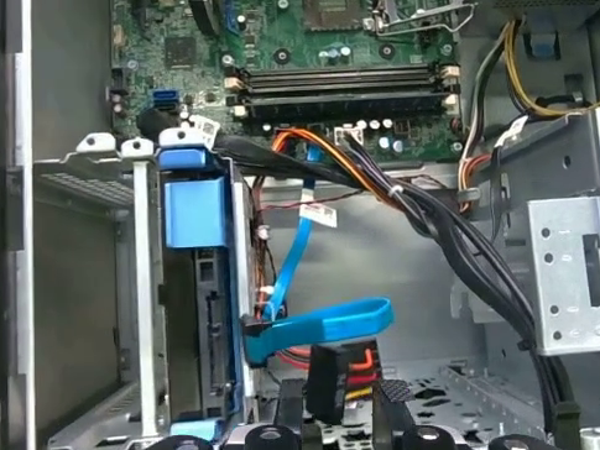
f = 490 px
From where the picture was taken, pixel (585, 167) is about 20.7 centimetres away.
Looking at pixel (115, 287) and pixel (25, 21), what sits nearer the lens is pixel (25, 21).
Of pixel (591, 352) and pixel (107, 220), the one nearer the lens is pixel (591, 352).
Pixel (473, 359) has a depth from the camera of 34.7 centimetres.
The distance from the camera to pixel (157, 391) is 19.8 centimetres.
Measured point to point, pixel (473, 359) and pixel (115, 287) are 25.8 centimetres apart.
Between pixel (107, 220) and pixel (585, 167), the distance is 28.8 centimetres.
